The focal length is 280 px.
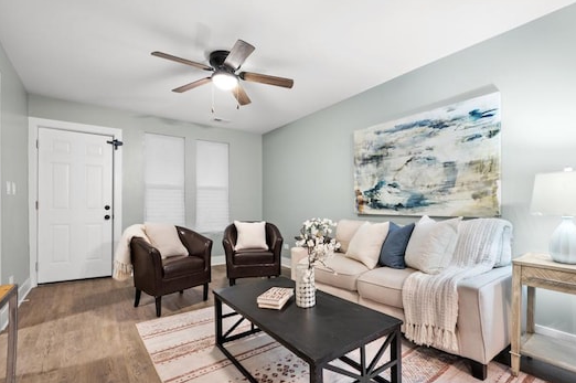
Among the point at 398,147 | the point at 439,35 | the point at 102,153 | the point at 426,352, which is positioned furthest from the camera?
the point at 102,153

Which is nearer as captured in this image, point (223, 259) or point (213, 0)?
point (213, 0)

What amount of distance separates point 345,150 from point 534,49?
6.87ft

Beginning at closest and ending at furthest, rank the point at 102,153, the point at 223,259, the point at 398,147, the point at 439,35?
the point at 439,35 < the point at 398,147 < the point at 102,153 < the point at 223,259

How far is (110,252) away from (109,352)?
8.42 ft

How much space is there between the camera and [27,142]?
372 cm

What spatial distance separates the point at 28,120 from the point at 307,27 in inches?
150

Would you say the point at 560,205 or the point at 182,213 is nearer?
the point at 560,205

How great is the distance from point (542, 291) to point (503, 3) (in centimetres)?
218

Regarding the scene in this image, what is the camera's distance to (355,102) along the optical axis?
375 cm

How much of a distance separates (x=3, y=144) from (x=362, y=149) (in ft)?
12.2

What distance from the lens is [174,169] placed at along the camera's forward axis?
16.1ft

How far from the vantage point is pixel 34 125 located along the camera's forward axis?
12.6ft

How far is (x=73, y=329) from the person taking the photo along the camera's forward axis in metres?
2.49

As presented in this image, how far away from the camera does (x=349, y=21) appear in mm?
2276

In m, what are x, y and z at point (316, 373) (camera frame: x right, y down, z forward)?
(0.12, 0.79, 1.20)

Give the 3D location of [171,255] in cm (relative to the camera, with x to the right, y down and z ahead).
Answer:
(-130, 72, 320)

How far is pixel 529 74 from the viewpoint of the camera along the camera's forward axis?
225 centimetres

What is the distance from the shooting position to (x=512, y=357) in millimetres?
1753

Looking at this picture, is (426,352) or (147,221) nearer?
(426,352)

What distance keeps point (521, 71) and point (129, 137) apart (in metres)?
4.84

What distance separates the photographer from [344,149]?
154 inches

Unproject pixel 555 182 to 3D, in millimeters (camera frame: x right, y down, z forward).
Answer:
(1589, -50, 1641)
